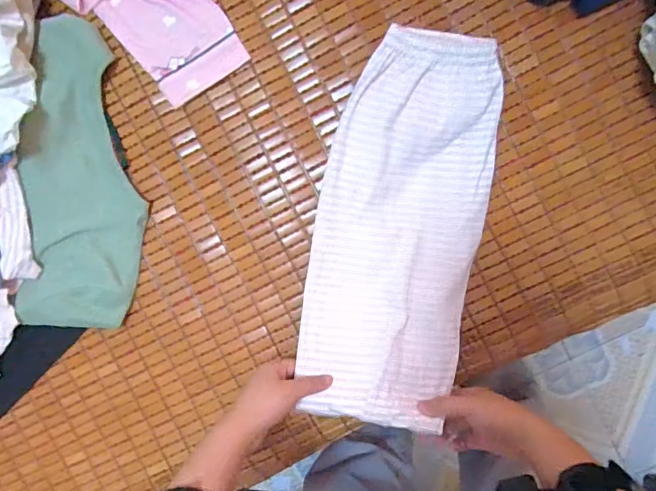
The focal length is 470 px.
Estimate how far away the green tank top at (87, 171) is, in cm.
55.6
